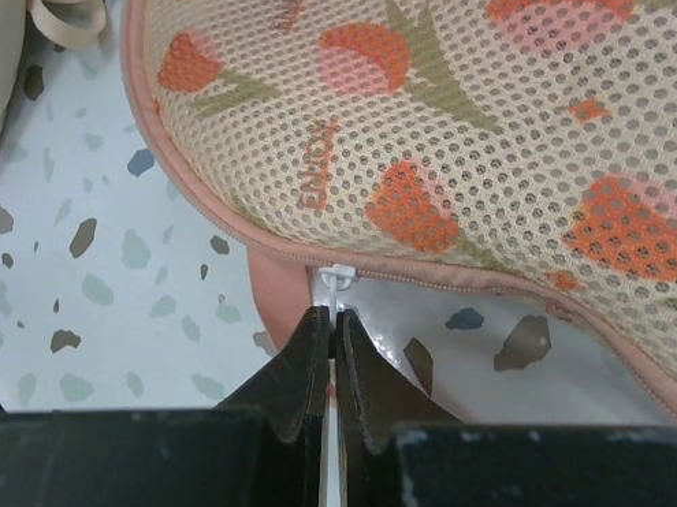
Relative to the camera, the point at (523, 360) sits at a depth of 15.8 cm.
Given the point at (629, 141) and the point at (159, 82), the farther one from the lens is the point at (159, 82).
Between the point at (216, 100) and the point at (467, 324), the one that lies farther from the camera is the point at (467, 324).
